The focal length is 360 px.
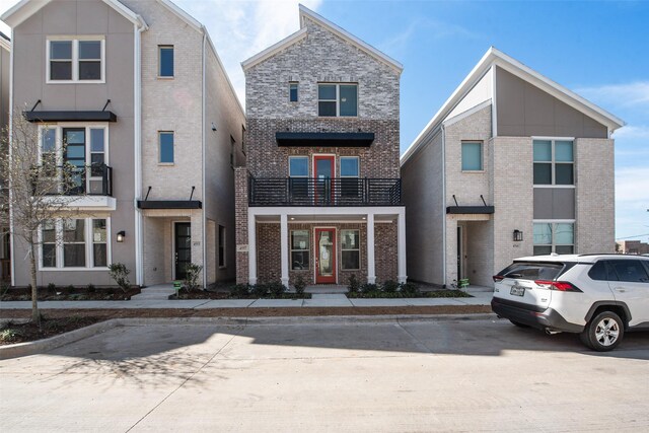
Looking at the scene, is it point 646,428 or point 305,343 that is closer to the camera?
point 646,428

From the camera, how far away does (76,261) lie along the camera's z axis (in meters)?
12.9

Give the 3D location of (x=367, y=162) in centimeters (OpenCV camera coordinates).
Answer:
(177, -221, 1475)

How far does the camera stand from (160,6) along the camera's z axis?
43.9 ft

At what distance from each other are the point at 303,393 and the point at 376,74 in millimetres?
13266

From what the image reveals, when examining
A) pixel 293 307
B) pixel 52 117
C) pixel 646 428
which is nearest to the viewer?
pixel 646 428

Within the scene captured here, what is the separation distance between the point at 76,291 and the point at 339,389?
1143 centimetres

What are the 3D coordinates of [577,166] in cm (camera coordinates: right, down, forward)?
(972, -191, 1379)

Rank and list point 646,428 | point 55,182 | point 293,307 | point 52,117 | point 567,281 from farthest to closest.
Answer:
point 52,117
point 293,307
point 55,182
point 567,281
point 646,428

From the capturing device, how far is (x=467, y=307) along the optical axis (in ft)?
32.5

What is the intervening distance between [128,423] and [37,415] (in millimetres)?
1202

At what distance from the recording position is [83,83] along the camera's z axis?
42.7 feet

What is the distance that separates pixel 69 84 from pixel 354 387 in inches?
569

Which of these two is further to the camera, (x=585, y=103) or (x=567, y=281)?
(x=585, y=103)

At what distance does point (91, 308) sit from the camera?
10039 millimetres

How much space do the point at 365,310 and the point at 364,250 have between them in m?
5.49

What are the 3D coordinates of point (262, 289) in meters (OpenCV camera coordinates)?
(-2.06, 2.42, 11.87)

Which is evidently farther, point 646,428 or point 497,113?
point 497,113

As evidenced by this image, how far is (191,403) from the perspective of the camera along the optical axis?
4426 millimetres

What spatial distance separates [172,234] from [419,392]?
1246 cm

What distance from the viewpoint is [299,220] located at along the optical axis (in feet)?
47.3

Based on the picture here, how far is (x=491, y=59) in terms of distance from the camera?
45.9 ft

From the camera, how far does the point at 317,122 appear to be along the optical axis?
579 inches
